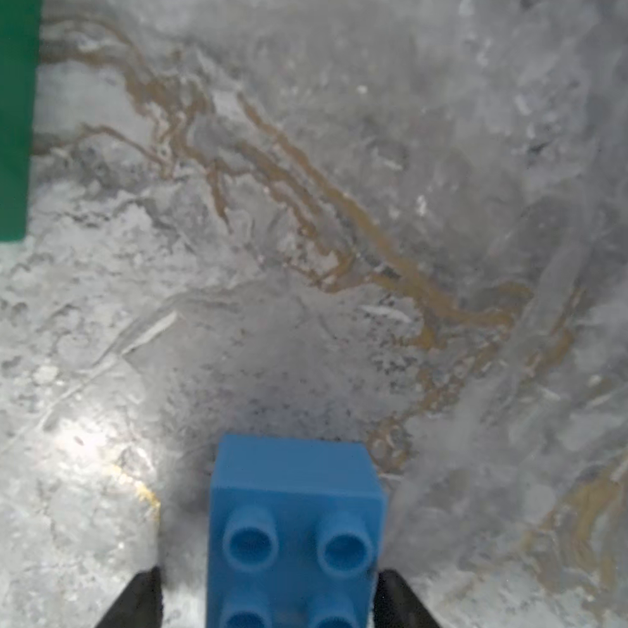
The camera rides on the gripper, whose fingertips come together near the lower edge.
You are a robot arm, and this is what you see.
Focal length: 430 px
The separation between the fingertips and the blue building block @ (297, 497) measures 3.4 centimeters.
